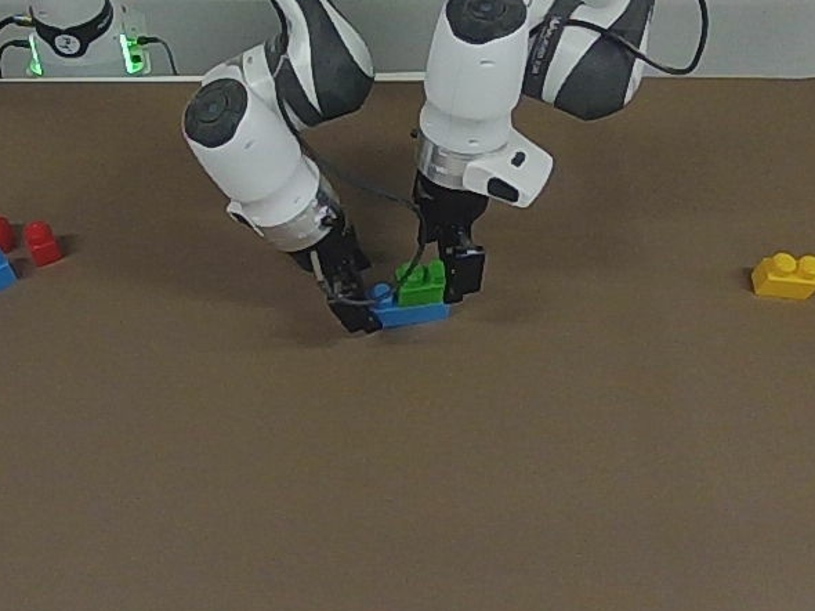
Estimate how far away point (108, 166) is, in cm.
113.8
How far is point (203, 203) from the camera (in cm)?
110.4
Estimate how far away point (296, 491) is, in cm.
88.7
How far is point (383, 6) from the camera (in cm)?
193.3
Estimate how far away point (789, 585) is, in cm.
84.1
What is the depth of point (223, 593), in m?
0.828
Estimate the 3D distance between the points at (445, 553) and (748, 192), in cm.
64.0
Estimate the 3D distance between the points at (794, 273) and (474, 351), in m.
0.395
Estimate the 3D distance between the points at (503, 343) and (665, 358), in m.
0.186
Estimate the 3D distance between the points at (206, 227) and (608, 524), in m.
0.583
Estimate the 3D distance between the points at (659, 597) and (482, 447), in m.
0.221
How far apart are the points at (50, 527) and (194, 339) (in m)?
0.251
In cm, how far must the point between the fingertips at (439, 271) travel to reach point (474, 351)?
10.3
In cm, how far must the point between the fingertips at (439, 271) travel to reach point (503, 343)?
11.7
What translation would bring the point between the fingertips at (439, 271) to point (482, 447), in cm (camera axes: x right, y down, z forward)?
4.0, 18.9, -5.7
